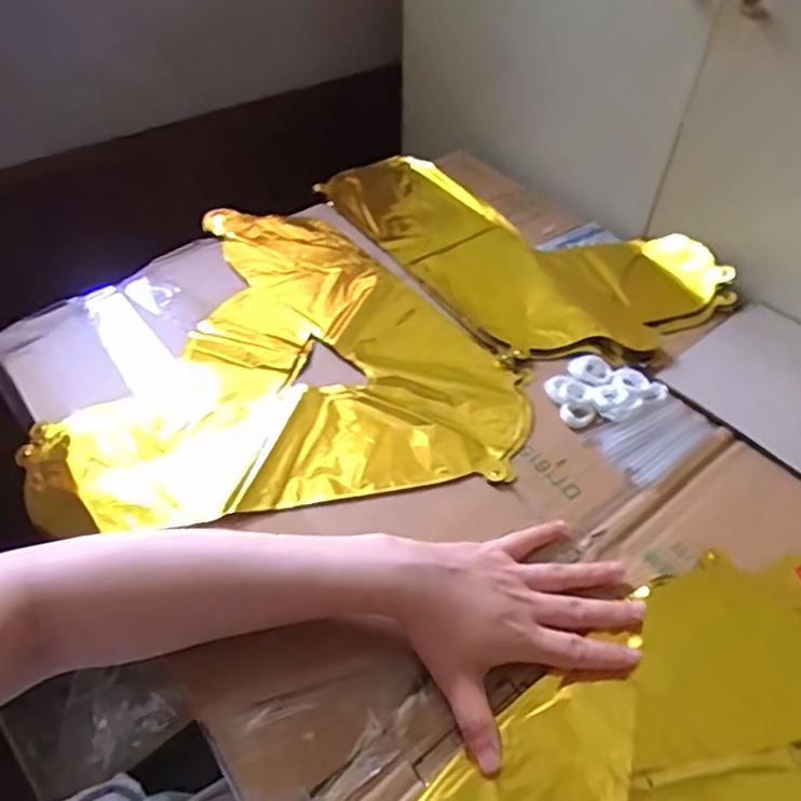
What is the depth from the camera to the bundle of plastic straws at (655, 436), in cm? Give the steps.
Edges: (611, 466), (684, 403)
Physical size parallel to the image plane ≈ 7.5 cm
Size in pixels = √((684 - 611)² + (466 - 403)²) = 96 px
Focal length ≈ 640 px
Distance = focal length × physical size / size in pixels = 640 × 7.5 / 96 = 50.0 cm
